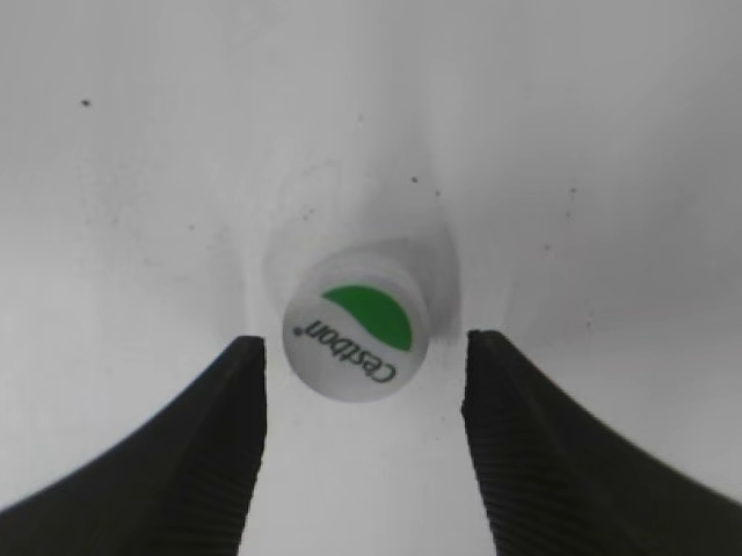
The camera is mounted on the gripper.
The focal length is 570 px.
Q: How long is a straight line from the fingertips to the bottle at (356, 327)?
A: 1.5cm
